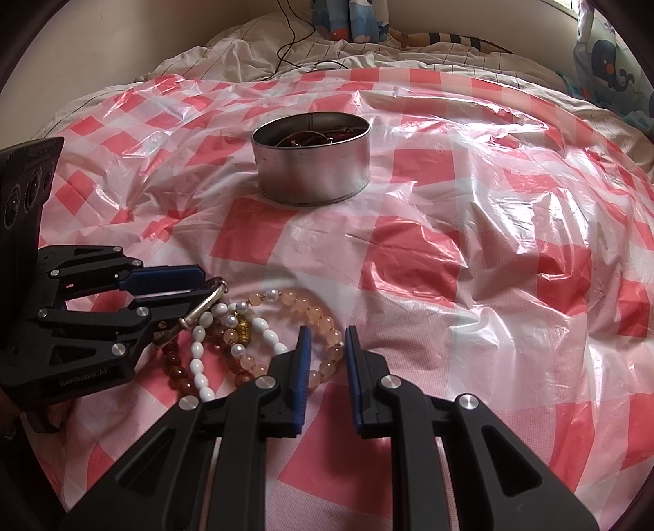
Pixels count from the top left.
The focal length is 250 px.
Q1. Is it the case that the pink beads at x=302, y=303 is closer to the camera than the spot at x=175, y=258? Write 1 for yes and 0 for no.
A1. 1

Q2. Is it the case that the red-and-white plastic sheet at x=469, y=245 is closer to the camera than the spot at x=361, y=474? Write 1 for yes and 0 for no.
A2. 0

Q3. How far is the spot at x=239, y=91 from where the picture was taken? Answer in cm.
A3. The camera sees the spot at x=239, y=91 at a depth of 41.5 cm.

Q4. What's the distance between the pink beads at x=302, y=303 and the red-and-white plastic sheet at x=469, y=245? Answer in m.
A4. The distance of the pink beads at x=302, y=303 from the red-and-white plastic sheet at x=469, y=245 is about 0.106 m.

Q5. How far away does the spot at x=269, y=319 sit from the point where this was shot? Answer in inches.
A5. Relative to the camera, the spot at x=269, y=319 sits at a depth of 5.2 in.

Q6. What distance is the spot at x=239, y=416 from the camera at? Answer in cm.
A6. The camera is separated from the spot at x=239, y=416 by 6.1 cm.

